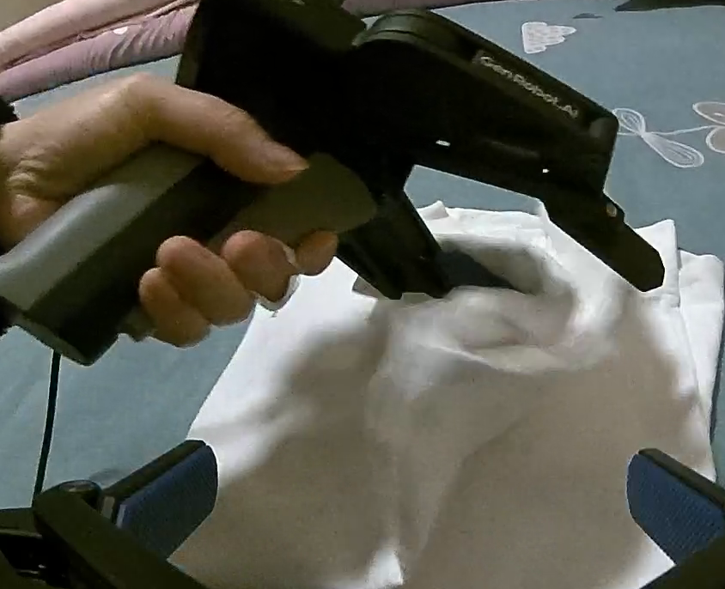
**In this picture, how far from the camera is the point at (552, 447) (millimetres)? Leave out the unit.**
227

**Which one is more distant from the lens: the point at (331, 405) or the point at (672, 199)?**
point at (672, 199)

**Find the depth of the point at (715, 321). [millimetres] Leave out the unit.**
258

**What distance separates the point at (36, 166) from the camera (millimetres)? Leave out the unit.**
155

**Estimate the distance from the camera to the point at (157, 527). [millimetres] Leave out the unit.**
96

**Please tell me the depth of the point at (279, 349) as seen from the camera. [millimetres] Leave out the unit.**
322

**Could you work out the distance between the point at (552, 447) and the point at (36, 166) (millimetres)? Leave out the unit.**
199

